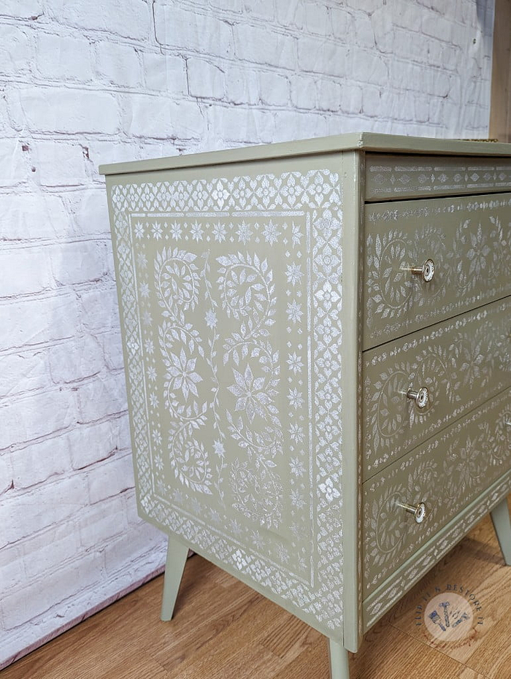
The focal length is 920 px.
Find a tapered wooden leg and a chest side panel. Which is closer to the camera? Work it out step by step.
Tapered wooden leg: pixel (172, 576), depth ≈ 148.6 cm
Chest side panel: pixel (240, 367), depth ≈ 124.0 cm
Compare the depths: 124.0 < 148.6
Closer to the camera: chest side panel
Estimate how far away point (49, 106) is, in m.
1.368
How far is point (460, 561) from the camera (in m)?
1.627
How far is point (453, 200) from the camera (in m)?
1.214
